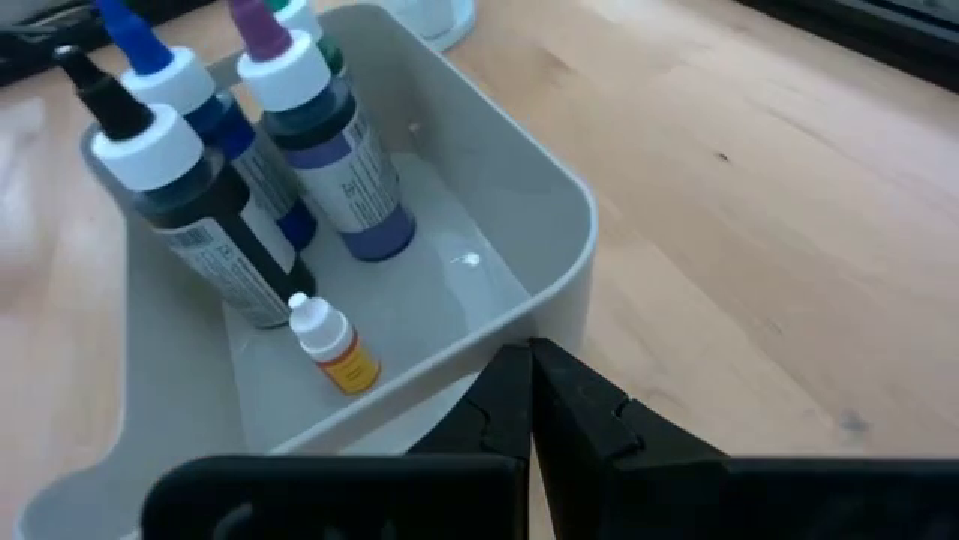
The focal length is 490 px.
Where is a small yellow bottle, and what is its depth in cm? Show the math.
Pixel: (336, 348)
Opposite edges: (310, 358), (351, 325)
Size in the image = √((351 - 310)² + (358 - 325)²) = 53 px
Physical size ≈ 1.7 cm
Depth = focal length × physical size / size in the image = 490 × 1.7 / 53 = 15.7 cm
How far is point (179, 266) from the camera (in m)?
0.207
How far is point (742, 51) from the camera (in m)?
0.274
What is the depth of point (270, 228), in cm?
19.0
